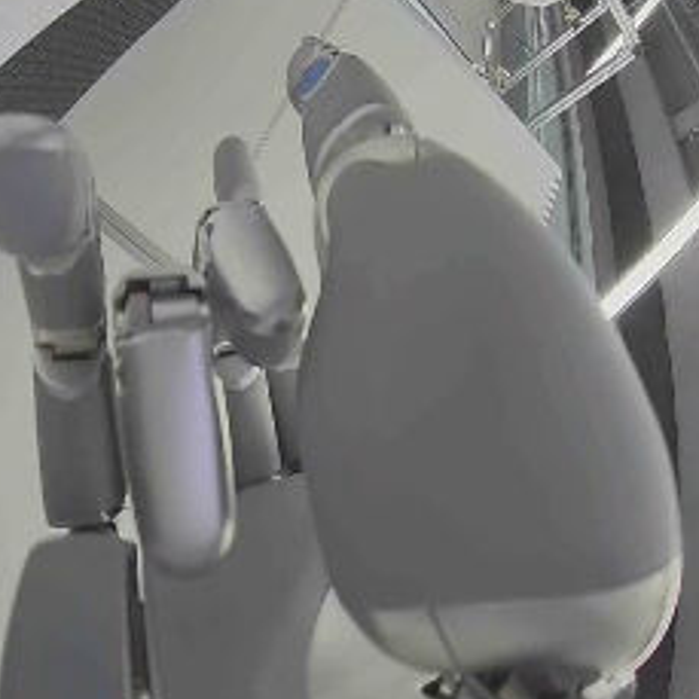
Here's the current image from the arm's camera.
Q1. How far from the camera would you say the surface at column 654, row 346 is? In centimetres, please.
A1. 239.9 centimetres.

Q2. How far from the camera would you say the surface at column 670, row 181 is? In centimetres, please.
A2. 229.0 centimetres.

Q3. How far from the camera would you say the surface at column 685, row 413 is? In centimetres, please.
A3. 212.1 centimetres.

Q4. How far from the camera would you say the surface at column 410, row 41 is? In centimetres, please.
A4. 109.8 centimetres.

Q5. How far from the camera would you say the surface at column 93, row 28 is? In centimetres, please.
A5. 25.8 centimetres.

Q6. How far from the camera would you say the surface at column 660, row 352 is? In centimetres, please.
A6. 236.2 centimetres.

